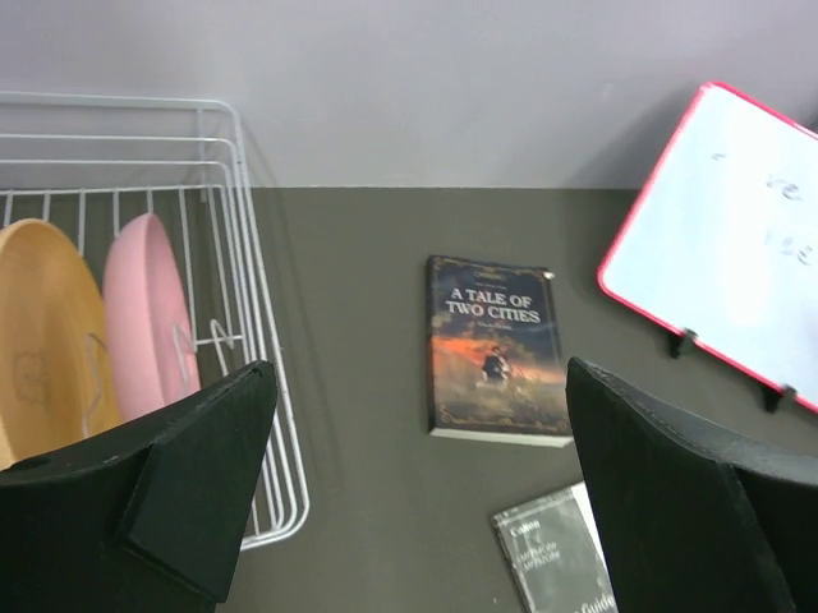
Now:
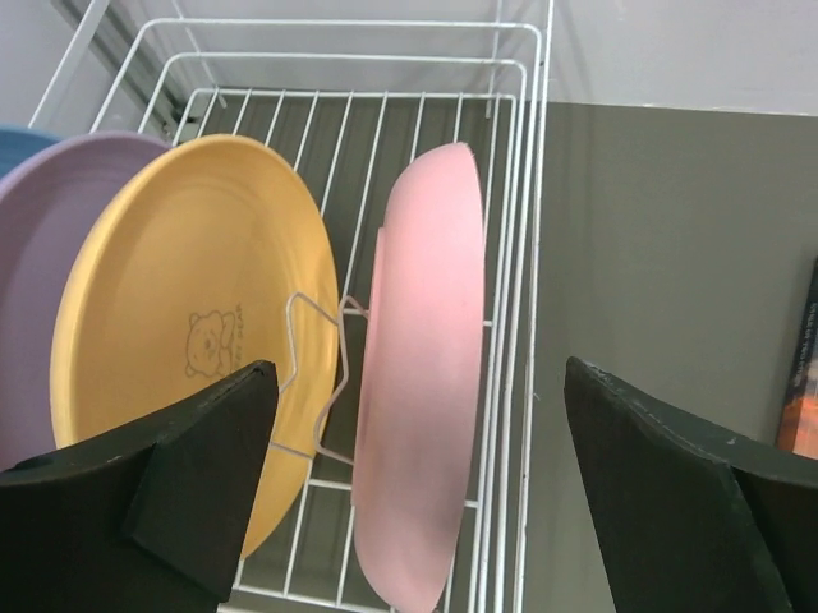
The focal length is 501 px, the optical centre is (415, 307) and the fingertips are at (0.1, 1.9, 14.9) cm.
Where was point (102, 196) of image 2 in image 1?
out of view
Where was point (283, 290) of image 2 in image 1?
[67, 334]
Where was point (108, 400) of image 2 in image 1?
out of view
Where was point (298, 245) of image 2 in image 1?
[74, 299]
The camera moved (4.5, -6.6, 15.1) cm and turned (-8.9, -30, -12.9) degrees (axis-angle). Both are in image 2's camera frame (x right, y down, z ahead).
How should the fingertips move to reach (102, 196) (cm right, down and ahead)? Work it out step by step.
Match in image 1: out of view, so can't triangulate
Depth by eye ≈ 23.4 cm
Right of the camera ≈ -14.8 cm
Down from the camera ≈ -5.3 cm
Offset = (right, down, depth) − fingertips = (-14.8, -5.3, 23.4) − (0.1, 1.9, 14.9) = (-14.9, -7.2, 8.5) cm
If I closed now, would that point be between the fingertips? no
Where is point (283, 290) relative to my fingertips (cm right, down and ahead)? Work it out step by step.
Match in image 1: (67, 334)
Lens distortion: small
Without the rotation = (67, 334) rotated by (8.9, 30, 12.9) degrees = (380, 218)
Disparity in x = 380 − 283 = 97 px
Pixels from centre = 380 − 415 = -35 px
Depth = (focal length × move right − pixels from centre × move ahead) ÷ disparity = (501 × 4.5 − (-35) × 15.1) ÷ 97 = (2254.5 − (-528.5)) ÷ 97 = 2783 ÷ 97 = 28.7 cm
Right of the camera = (x − centre x) × depth ÷ focal length = (283 − 415) × 28.7 ÷ 501 = -7.6 cm
Down from the camera = (y − centre y) × depth ÷ focal length = (290 − 307) × 28.7 ÷ 501 = -1.0 cm
Offset = (right, down, depth) − fingertips = (-7.6, -1.0, 28.7) − (0.1, 1.9, 14.9) = (-7.7, -2.9, 13.8) cm
If I closed now, would that point be between the fingertips? no
